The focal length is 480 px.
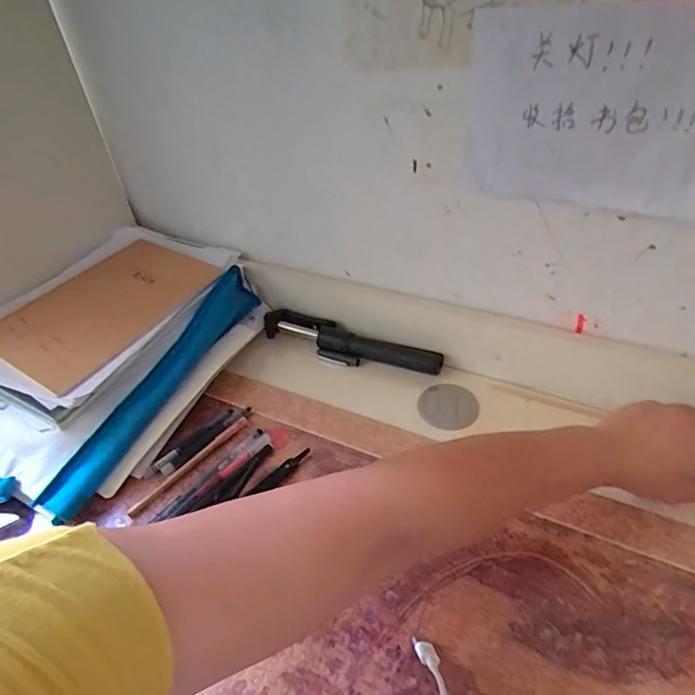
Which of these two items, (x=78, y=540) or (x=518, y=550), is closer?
(x=78, y=540)

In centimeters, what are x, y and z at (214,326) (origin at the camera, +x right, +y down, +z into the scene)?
(-17.0, -2.7, 60.8)

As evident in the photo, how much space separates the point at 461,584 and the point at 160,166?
0.527m

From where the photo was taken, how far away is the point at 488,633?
36.3cm

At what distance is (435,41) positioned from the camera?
1.330 ft

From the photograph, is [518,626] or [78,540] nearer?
[78,540]

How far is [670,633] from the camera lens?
0.353m

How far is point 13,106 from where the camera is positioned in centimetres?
40.7

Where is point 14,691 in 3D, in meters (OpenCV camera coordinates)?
(-0.112, 0.116, 0.161)

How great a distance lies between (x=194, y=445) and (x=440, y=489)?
0.316 metres

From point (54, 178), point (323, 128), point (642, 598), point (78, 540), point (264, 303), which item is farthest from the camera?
point (264, 303)

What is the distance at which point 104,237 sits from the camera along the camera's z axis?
2.297 feet

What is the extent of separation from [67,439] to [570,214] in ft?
1.779

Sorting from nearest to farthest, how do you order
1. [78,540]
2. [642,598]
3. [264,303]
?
[78,540]
[642,598]
[264,303]

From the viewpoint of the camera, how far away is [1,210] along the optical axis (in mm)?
600

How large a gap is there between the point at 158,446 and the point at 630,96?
54.2 centimetres

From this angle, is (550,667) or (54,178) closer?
(550,667)

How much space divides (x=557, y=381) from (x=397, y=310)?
0.685 ft

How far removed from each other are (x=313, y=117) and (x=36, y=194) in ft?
1.165

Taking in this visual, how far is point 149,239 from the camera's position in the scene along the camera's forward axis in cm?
70.8

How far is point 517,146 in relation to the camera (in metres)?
0.418

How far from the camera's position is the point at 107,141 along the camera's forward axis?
47.0 centimetres

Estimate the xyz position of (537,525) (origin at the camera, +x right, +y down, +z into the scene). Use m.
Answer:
(0.170, 0.159, 0.427)
